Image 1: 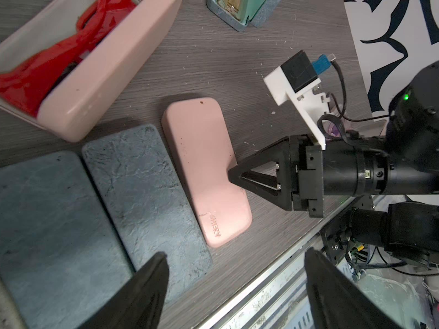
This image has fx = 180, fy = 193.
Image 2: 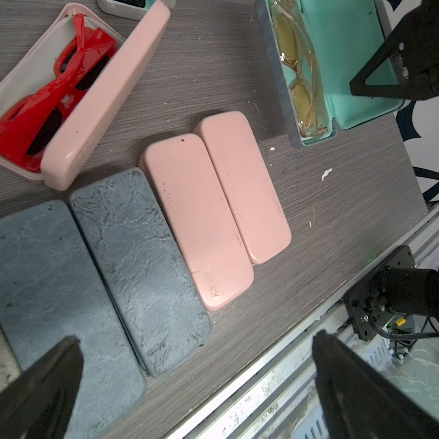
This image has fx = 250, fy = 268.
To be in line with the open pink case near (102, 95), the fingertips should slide 6.1 cm left.
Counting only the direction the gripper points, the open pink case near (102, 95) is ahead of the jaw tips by 11.8 cm.
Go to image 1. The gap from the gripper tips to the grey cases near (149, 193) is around 11.4 cm.
